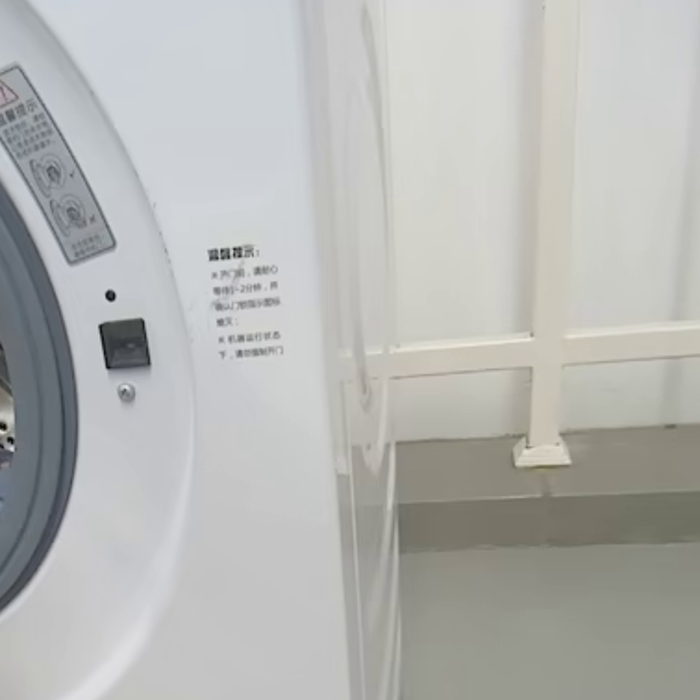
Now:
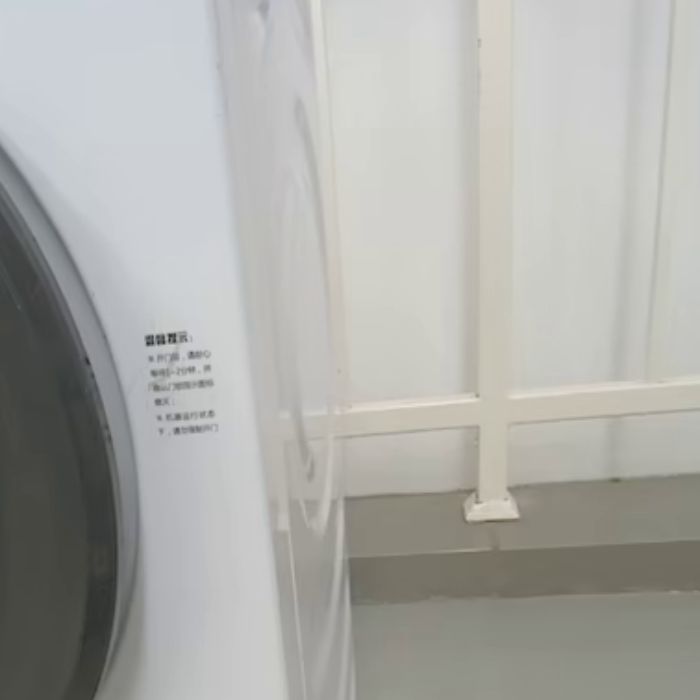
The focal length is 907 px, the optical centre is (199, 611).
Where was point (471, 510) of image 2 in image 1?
[521, 455]
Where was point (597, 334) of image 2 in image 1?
[658, 272]
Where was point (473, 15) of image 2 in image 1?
out of view
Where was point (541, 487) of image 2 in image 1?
[594, 433]
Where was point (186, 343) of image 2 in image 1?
[252, 258]
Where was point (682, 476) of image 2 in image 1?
out of view
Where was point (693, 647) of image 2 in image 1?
out of view
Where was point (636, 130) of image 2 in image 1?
out of view
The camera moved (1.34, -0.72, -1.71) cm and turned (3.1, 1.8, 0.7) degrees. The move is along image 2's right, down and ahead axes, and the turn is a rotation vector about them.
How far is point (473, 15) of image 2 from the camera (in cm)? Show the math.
Match in image 1: out of view, so can't triangulate
Estimated depth: about 93.5 cm
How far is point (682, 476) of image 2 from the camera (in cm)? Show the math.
Match in image 1: out of view, so can't triangulate
Estimated depth: about 124.4 cm
